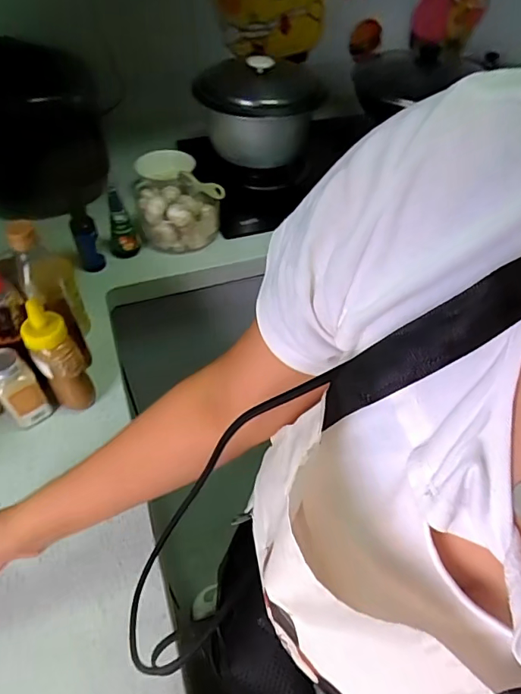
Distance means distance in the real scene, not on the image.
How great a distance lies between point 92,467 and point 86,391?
0.289 m

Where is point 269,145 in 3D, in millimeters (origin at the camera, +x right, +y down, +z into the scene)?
(19, -422, 993)

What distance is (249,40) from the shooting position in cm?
121.4

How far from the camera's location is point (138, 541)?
56.4cm

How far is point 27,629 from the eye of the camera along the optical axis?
510mm

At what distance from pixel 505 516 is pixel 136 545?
471mm

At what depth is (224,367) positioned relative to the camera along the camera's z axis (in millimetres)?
402

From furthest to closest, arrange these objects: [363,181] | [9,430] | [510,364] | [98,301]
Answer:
[98,301]
[9,430]
[363,181]
[510,364]

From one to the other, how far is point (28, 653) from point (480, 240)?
57.8 cm

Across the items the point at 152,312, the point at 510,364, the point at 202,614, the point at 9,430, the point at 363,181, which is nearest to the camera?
the point at 510,364

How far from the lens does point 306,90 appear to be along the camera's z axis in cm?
128.5

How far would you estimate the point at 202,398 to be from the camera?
0.404 meters

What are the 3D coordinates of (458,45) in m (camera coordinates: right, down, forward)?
(0.564, -0.859, 1.353)

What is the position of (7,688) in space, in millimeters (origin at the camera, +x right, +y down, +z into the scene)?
(-252, 341, 475)

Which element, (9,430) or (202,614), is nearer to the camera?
(202,614)

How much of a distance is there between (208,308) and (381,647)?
87.1 cm

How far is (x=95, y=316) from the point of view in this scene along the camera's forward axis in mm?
873

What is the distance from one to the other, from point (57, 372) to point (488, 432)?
56.0cm

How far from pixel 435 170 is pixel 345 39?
1361 mm

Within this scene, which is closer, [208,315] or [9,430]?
[9,430]

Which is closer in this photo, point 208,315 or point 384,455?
point 384,455

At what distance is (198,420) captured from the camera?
40.1 cm

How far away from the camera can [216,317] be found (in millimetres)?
1077
